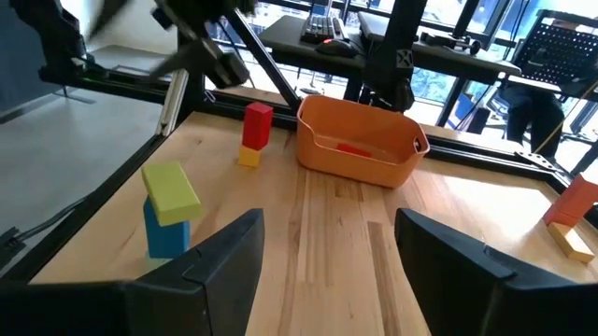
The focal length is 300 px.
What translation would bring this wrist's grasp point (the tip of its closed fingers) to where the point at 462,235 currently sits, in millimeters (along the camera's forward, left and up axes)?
(-28, -32, 1)

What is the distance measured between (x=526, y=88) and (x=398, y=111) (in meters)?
2.07

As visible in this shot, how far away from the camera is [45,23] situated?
0.50 meters

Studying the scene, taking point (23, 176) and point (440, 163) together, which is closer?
point (440, 163)

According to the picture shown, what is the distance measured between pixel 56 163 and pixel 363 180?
6.135 ft

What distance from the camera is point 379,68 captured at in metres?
0.53

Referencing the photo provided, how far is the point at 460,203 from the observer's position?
19.42 inches

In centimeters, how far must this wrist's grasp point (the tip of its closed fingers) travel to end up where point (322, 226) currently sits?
28.1

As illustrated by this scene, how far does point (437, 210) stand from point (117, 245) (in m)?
0.42

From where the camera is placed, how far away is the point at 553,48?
6.037 ft

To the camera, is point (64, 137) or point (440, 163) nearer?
point (440, 163)

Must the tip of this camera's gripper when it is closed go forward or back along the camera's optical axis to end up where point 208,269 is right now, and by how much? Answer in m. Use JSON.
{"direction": "back", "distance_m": 0.045}

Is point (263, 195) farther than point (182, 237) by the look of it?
Yes

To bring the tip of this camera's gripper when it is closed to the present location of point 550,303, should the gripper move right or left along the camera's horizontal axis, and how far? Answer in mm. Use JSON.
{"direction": "right", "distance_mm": 27}

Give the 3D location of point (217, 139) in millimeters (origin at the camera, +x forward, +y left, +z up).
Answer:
(511, 148, 49)

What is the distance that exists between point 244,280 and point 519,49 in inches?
93.71

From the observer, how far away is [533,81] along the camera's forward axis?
6.535ft

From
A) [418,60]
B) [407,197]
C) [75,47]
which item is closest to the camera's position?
[407,197]

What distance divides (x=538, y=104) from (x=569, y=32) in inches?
31.17

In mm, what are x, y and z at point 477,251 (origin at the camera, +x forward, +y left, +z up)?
(71, -40, -19)

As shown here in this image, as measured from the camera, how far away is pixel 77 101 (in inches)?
88.90

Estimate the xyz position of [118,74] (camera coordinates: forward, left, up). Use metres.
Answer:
(0.594, 0.369, 0.186)

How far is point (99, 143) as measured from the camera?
74.03 inches

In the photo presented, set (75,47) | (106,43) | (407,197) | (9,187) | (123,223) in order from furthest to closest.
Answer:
(106,43) > (9,187) > (75,47) > (407,197) > (123,223)

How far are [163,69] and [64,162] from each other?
1.84 m

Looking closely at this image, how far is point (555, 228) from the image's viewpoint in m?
0.46

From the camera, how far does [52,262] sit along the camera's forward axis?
0.28 meters
